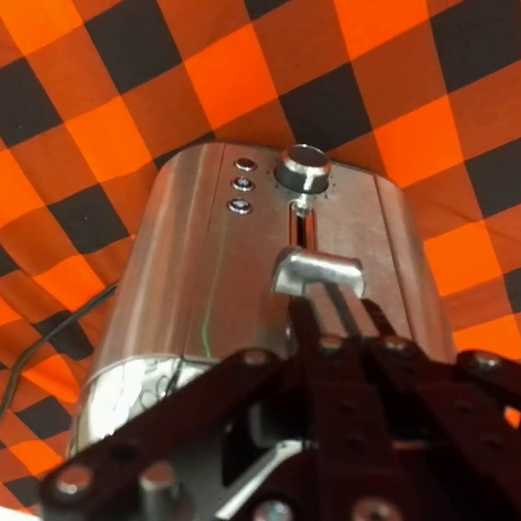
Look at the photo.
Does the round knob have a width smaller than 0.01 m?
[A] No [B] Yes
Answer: A
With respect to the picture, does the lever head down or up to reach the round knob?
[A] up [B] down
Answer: A
